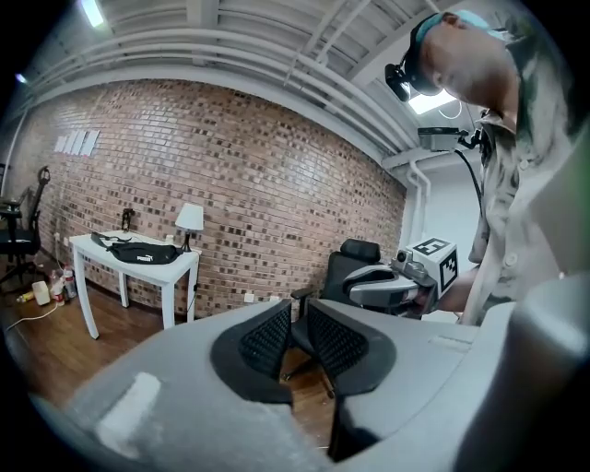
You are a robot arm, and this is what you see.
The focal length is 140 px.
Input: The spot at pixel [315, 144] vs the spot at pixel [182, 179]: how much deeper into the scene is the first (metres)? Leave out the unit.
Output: 0.418
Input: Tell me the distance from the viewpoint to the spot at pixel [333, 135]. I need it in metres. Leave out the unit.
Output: 1.426
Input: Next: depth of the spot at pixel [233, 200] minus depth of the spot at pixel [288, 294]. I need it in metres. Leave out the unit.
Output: -0.269
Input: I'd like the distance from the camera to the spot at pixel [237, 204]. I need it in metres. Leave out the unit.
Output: 1.131
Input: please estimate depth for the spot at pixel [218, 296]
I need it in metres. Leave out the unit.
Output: 1.125
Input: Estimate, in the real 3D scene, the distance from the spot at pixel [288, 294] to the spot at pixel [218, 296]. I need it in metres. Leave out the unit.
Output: 0.682
